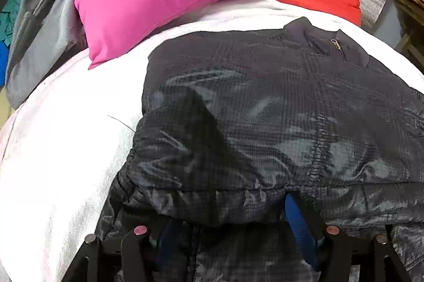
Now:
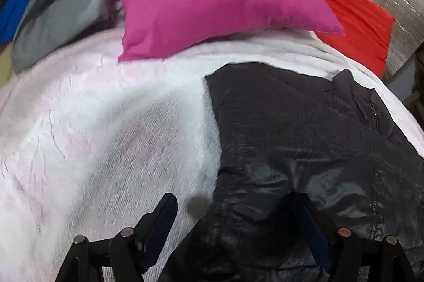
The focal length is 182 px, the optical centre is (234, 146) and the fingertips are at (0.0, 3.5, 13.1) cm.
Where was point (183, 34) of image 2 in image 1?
[129, 33]
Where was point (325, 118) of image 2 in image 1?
[248, 50]
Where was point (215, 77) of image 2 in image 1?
[153, 52]
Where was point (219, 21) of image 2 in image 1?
[156, 12]
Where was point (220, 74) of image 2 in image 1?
[157, 50]
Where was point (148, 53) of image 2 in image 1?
[106, 57]
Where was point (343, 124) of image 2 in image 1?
[274, 52]
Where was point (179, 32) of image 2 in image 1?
[125, 33]
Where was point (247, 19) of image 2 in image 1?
[178, 2]
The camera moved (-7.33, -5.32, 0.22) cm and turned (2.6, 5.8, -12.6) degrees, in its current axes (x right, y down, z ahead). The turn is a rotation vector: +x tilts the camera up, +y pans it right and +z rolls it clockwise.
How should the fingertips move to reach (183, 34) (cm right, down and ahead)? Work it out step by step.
Same point in image 1: (129, 33)
Lens distortion: too large to triangulate
Estimated depth ≈ 19.3 cm
Right of the camera ≈ -6.5 cm
Down from the camera ≈ -14.3 cm
Offset = (right, down, depth) - fingertips = (-6.5, -14.3, 19.3) - (0.0, 3.5, 13.1) = (-6.5, -17.8, 6.2) cm
Between the fingers? no
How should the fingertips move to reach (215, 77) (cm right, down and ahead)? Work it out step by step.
Same point in image 1: (153, 52)
Lens distortion: too large to triangulate
Estimated depth ≈ 18.1 cm
Right of the camera ≈ -2.0 cm
Down from the camera ≈ -7.3 cm
Offset = (right, down, depth) - fingertips = (-2.0, -7.3, 18.1) - (0.0, 3.5, 13.1) = (-2.0, -10.8, 5.0) cm
Between the fingers? no
